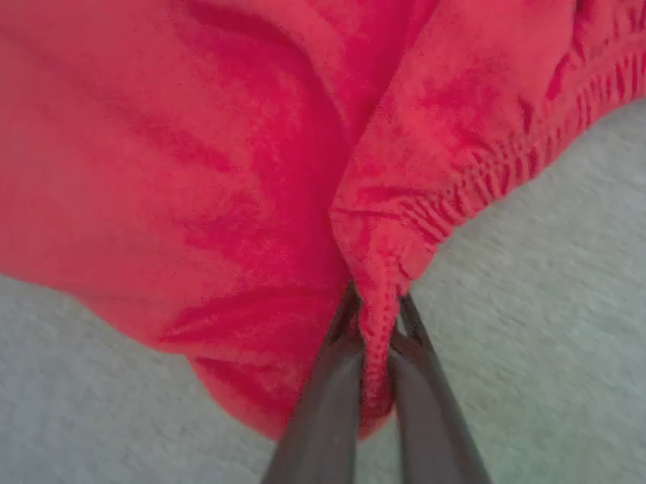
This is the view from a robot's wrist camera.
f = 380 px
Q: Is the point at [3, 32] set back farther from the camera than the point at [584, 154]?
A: yes
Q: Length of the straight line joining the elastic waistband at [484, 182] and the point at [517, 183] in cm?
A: Around 0.9 cm.
